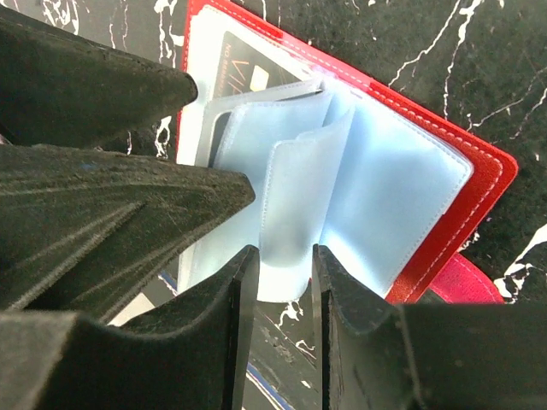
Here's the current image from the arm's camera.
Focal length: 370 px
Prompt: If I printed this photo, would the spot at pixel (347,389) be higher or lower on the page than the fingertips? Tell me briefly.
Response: The spot at pixel (347,389) is lower in the photo.

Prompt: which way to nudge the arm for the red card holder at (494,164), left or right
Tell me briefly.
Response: Confirmed: right.

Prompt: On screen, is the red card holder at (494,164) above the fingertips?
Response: Yes.

